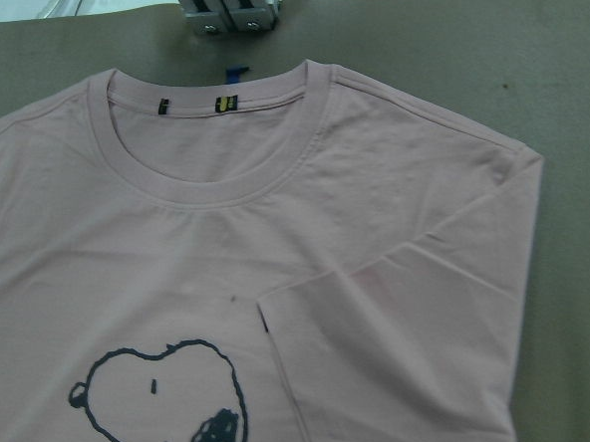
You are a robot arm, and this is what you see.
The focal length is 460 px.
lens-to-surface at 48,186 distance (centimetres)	35
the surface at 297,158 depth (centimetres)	31
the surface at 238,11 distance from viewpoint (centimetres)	32
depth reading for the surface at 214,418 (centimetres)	28
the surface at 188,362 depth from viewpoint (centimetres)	29
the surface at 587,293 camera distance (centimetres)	25
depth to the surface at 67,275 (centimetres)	33
